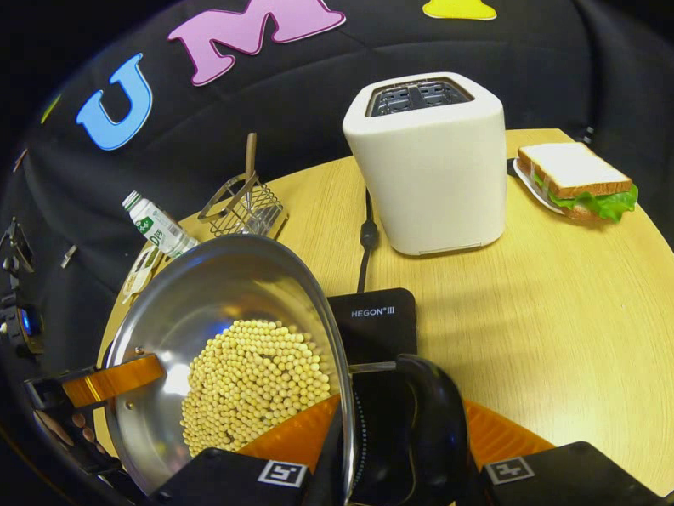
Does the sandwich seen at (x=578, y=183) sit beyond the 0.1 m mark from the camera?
yep
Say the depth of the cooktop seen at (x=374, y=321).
That's 0.195 m.
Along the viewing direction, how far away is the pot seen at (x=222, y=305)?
It's 0.231 m away.
